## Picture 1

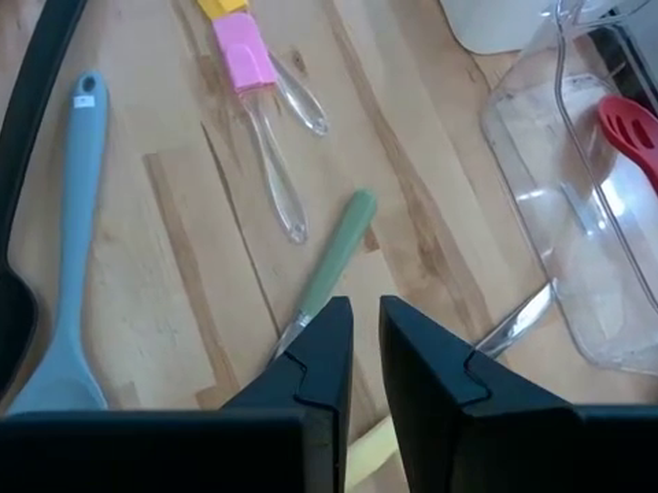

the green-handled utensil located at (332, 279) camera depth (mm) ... 296
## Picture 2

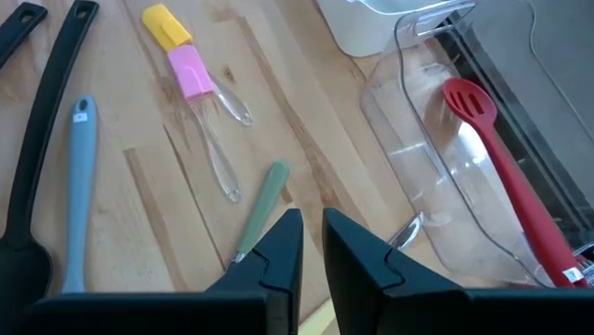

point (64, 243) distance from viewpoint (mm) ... 270
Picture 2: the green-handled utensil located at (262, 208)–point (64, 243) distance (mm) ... 173
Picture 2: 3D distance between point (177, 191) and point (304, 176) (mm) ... 125
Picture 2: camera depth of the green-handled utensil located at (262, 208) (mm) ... 314
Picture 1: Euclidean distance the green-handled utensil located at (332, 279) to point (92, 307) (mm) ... 147
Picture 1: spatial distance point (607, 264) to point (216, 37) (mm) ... 346
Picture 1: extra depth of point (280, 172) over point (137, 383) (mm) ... 49
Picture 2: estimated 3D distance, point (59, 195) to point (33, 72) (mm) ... 129
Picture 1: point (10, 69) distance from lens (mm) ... 286
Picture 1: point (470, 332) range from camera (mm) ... 311
